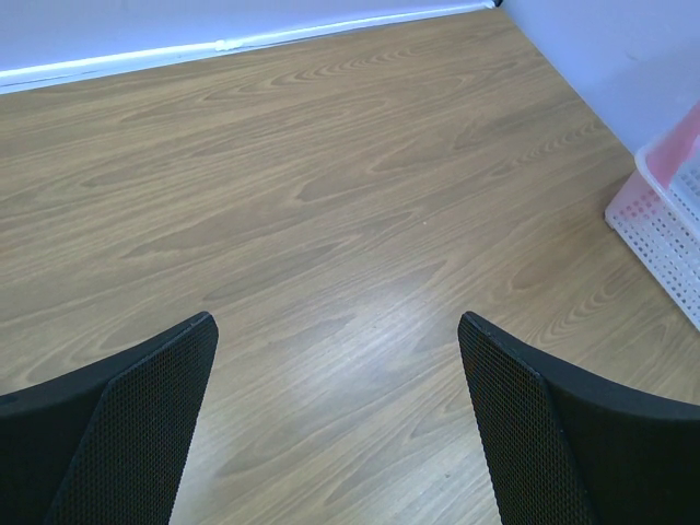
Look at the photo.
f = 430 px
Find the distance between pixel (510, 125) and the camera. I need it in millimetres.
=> 642 mm
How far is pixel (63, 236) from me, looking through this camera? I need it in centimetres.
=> 41 cm
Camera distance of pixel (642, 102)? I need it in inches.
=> 27 in
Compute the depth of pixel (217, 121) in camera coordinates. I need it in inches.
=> 20 in
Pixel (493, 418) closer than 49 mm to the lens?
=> no
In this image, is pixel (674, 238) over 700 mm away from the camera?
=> no
